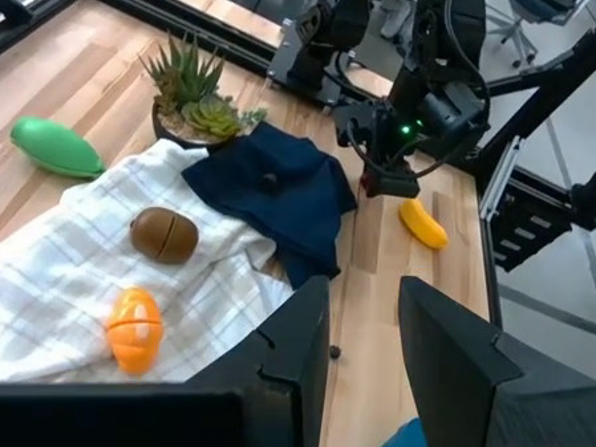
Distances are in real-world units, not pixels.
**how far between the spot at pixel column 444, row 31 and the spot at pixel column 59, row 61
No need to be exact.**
About 50 centimeters.

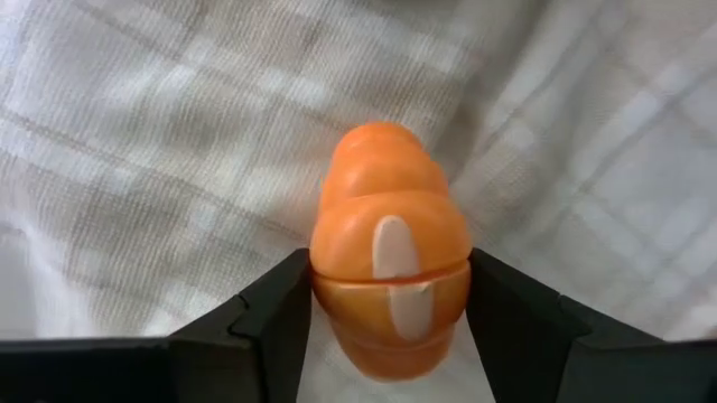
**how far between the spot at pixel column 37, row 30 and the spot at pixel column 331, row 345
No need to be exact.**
About 14 centimeters.

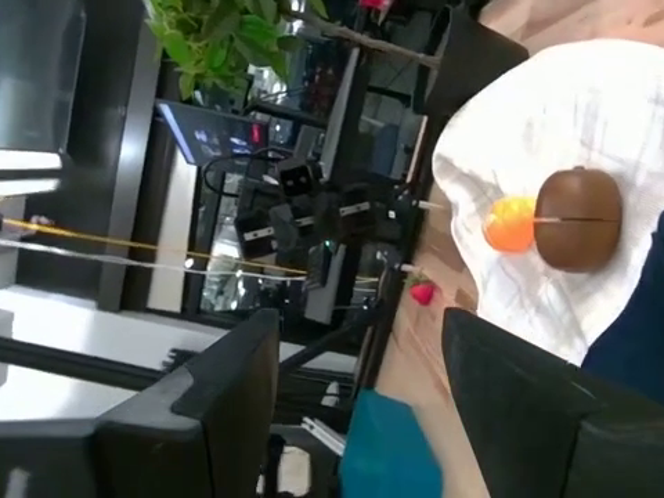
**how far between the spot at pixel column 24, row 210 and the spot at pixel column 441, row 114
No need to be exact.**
About 402 centimeters.

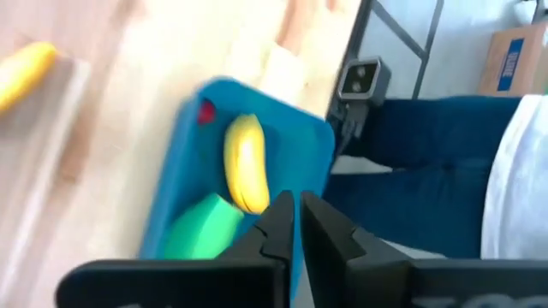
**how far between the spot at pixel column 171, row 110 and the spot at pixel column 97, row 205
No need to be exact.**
About 9 centimeters.

